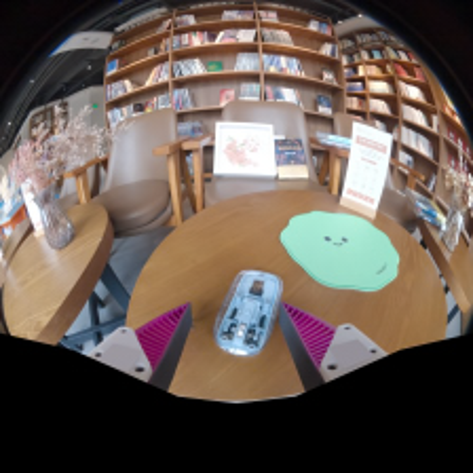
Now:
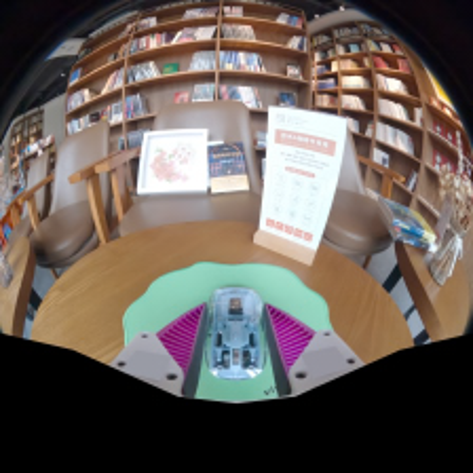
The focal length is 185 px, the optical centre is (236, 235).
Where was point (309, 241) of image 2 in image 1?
[372, 204]
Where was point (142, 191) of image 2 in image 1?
[218, 171]
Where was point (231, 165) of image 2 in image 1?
[294, 157]
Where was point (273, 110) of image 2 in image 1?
[355, 125]
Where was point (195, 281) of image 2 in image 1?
[316, 219]
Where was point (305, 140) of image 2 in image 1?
[371, 144]
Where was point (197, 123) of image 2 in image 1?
[261, 119]
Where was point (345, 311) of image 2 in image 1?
[397, 243]
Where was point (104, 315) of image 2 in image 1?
[258, 239]
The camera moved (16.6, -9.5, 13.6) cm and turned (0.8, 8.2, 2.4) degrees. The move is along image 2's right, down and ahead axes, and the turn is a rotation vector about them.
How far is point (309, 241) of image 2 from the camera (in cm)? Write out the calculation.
In image 1: (372, 204)
Lens distortion: too large to triangulate
Depth ≈ 27.3 cm
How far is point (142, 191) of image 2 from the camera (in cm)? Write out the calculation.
In image 1: (218, 171)
Lens distortion: too large to triangulate
Depth ≈ 66.4 cm
